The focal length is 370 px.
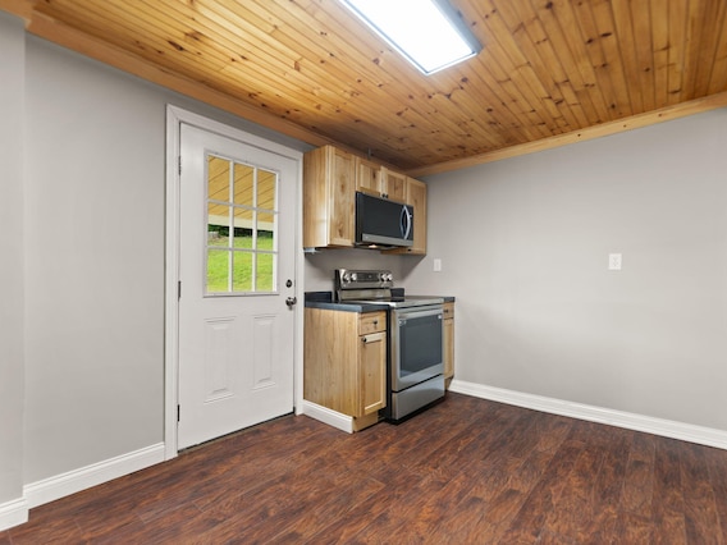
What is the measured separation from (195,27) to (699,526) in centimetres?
329

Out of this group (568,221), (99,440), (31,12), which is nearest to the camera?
(31,12)

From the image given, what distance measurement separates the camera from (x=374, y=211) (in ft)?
10.3

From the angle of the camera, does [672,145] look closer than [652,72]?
No

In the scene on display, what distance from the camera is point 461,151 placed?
3.43m

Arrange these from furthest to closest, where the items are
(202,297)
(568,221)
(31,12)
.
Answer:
(568,221) → (202,297) → (31,12)

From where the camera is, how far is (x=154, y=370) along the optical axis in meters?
2.19

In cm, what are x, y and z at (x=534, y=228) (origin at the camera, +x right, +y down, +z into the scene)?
(148, -38, 318)

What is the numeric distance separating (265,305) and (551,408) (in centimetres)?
247

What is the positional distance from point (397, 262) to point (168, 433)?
264 centimetres

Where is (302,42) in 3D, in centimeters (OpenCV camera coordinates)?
(-31, -118, 189)

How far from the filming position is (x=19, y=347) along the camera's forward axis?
1676mm

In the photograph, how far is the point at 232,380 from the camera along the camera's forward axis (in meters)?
2.57

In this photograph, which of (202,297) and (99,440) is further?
(202,297)

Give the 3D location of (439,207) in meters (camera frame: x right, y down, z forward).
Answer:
(0.79, -0.67, 3.81)

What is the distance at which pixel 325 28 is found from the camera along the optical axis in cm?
178

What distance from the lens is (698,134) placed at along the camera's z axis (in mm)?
2486

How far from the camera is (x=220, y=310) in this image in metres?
2.52

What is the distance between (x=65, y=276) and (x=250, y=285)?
107 centimetres

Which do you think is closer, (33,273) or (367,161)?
(33,273)

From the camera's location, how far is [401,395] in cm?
284

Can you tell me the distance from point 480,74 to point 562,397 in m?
2.53

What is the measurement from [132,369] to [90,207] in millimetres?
915
